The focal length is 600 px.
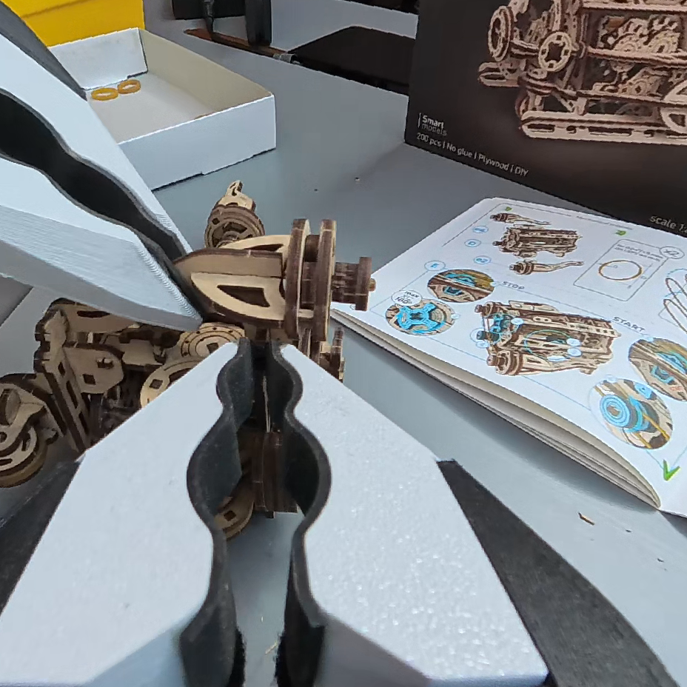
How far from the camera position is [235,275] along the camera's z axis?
146mm

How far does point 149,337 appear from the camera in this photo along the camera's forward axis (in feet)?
0.52

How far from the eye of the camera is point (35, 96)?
0.489ft

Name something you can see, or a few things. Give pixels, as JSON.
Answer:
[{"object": "white tray", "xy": [196, 118]}]

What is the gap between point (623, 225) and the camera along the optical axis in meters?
0.32

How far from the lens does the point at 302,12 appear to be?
0.64 metres

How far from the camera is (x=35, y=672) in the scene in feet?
0.19

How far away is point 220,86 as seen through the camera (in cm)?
42.5
